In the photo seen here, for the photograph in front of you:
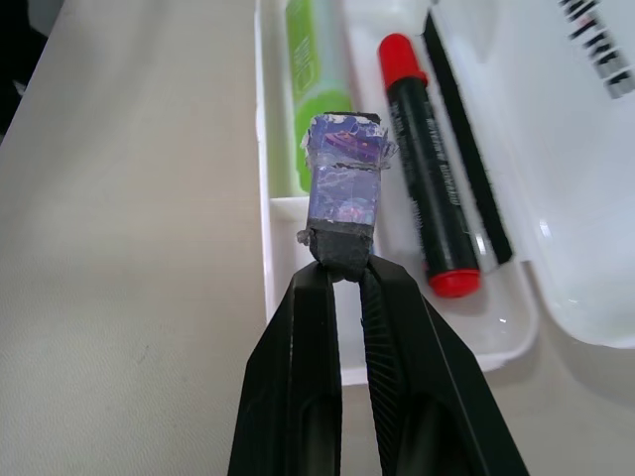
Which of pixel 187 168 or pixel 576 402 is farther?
pixel 187 168

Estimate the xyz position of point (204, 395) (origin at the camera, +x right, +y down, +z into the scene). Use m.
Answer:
(-0.038, 0.056, 0.139)

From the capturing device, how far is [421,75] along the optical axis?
0.572 ft

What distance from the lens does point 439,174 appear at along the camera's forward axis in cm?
15.2

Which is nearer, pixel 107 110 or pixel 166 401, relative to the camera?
pixel 166 401

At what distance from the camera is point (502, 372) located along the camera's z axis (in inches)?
5.38

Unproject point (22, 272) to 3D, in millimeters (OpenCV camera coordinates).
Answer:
(-118, 14, 158)

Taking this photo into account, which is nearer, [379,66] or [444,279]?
[444,279]

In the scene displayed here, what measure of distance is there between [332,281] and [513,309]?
8.2cm

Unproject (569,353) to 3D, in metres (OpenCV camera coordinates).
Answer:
(0.092, 0.041, 0.139)

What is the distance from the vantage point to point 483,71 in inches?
6.63

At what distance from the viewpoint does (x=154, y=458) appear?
0.13 m

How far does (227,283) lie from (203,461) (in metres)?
0.06

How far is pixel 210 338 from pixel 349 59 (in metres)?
0.14

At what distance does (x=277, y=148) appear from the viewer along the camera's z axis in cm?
17.5

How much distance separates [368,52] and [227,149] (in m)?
0.09

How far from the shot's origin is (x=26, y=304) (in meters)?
0.15

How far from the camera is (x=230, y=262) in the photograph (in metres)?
0.16

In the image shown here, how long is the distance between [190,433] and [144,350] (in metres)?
0.04

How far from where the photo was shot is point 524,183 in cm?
15.3

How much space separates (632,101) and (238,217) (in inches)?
5.57
